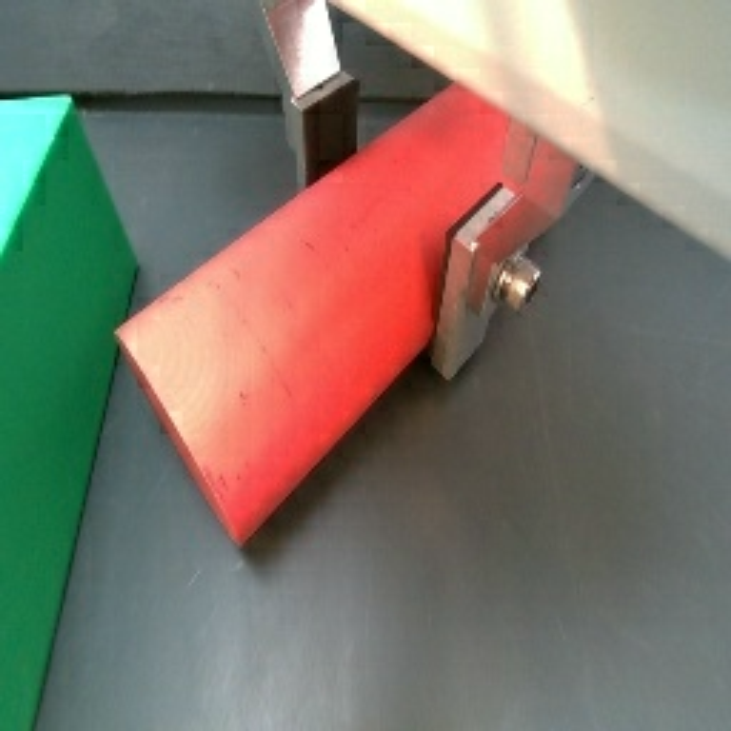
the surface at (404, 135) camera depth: 15.2 cm
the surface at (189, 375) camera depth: 10.3 cm
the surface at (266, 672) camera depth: 10.3 cm
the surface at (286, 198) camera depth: 18.9 cm
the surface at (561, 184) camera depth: 10.1 cm
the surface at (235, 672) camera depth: 10.3 cm
